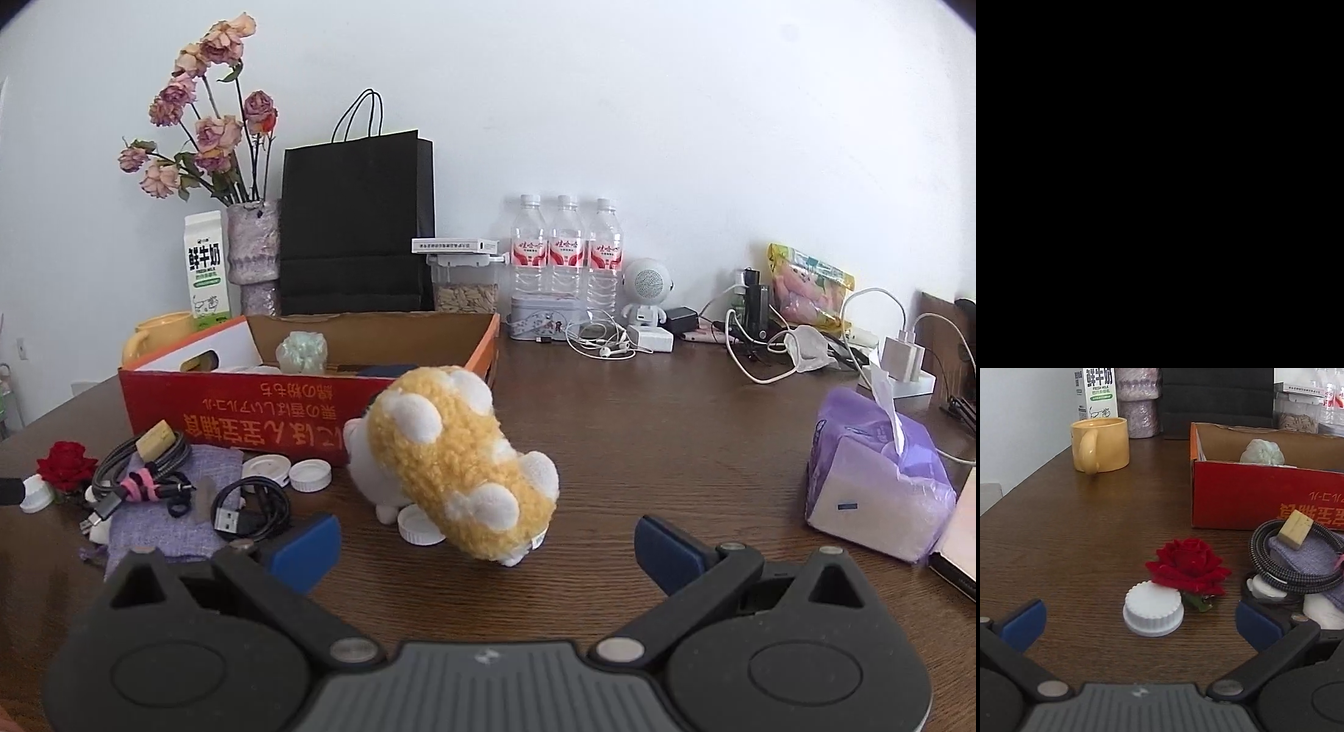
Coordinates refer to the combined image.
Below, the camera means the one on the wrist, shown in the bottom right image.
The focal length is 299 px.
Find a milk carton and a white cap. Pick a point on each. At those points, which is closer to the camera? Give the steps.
Milk carton: at (1096, 381), depth: about 57.6 cm
White cap: at (1153, 608), depth: about 18.3 cm
Comparison: 18.3 < 57.6
Answer: white cap
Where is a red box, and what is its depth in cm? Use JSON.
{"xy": [1295, 499], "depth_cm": 26.1}
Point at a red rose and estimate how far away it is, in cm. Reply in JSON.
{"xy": [1188, 564], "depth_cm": 20.1}
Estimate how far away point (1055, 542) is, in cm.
29.2
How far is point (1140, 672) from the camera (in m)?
0.16
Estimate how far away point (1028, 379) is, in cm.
74.6
